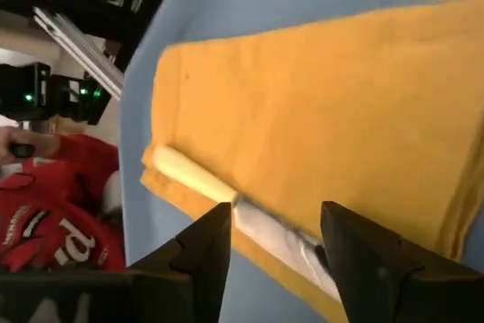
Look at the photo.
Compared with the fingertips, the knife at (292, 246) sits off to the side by 1 centimeter right.
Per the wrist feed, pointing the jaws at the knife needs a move down.
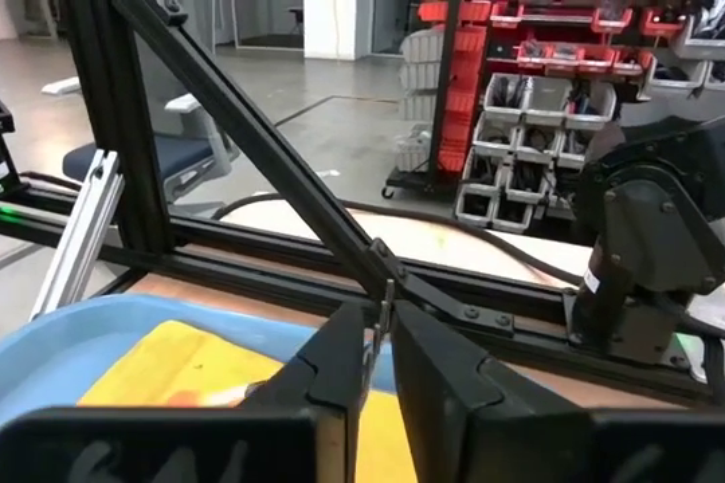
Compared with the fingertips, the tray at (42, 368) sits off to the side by 19 centimeters left.
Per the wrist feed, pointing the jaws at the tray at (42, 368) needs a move down.
